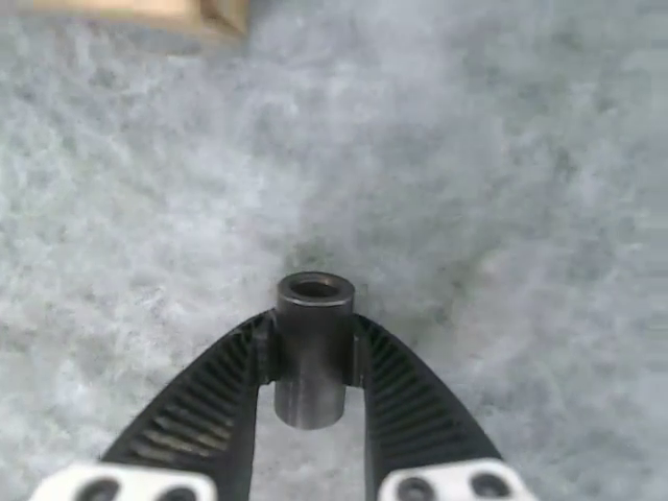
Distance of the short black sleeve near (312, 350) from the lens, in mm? 110 millimetres
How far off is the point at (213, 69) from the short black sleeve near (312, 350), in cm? 6.9 centimetres
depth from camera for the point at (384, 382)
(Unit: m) 0.100 metres
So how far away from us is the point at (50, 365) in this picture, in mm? 128 millimetres
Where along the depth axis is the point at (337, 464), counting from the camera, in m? 0.139 metres
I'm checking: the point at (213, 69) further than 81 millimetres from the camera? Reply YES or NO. YES
